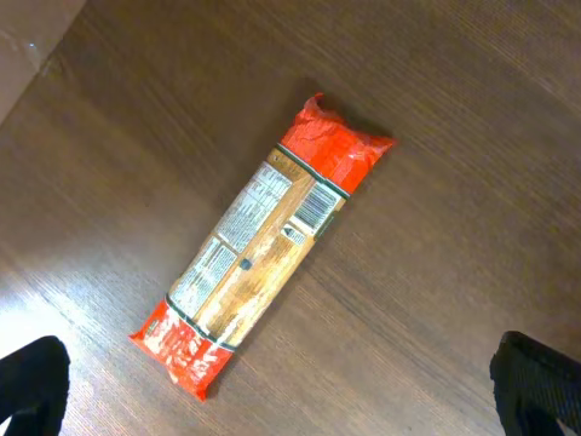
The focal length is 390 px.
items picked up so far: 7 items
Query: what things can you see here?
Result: a wrapped packet, a wooden surface, black gripper tips
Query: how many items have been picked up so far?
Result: 7 items have been picked up so far.
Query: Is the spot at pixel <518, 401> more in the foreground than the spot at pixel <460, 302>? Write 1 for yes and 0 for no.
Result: 1
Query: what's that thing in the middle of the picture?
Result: it's a packet with red ends and a tan middle with a barcode and labels on it.
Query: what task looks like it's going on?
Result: probably picking something up with the gripper
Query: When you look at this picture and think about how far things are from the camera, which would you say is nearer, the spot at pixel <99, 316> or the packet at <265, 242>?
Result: the packet at <265, 242>
